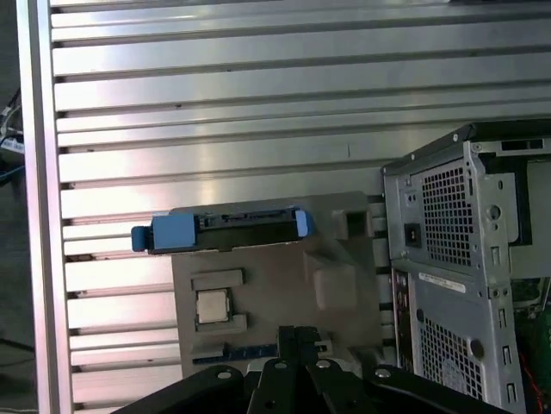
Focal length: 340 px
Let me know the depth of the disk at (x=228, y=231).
8.7 in
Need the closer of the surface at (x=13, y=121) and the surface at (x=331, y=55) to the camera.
the surface at (x=331, y=55)
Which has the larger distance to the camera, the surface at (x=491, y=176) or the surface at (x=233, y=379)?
the surface at (x=491, y=176)
